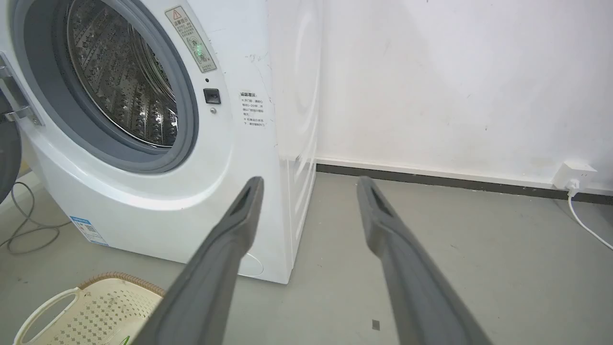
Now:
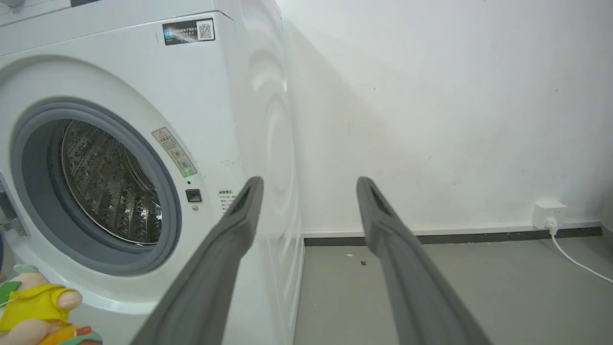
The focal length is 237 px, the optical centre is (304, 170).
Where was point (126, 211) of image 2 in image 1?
[141, 113]
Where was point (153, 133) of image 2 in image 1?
[166, 13]
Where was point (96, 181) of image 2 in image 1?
[108, 76]
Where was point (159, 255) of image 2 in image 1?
[175, 157]
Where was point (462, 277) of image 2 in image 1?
[467, 221]
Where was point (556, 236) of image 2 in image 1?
[573, 199]
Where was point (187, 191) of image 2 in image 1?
[205, 91]
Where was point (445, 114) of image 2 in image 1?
[500, 45]
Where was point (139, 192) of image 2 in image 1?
[153, 96]
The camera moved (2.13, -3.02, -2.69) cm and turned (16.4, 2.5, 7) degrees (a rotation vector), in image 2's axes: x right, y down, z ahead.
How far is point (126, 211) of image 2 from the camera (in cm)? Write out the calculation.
Same point in image 1: (141, 113)
Lens distortion: small
With the camera's turn undone = (141, 113) rotated by (-16.4, -2.5, -7) degrees = (126, 202)
Parallax in y = 202 - 211 = -9 px, too small to triangulate
Estimated depth ≈ 62.4 cm
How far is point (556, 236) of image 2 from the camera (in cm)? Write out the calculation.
Same point in image 1: (573, 199)
Lens distortion: too large to triangulate
Estimated depth ≈ 85.4 cm
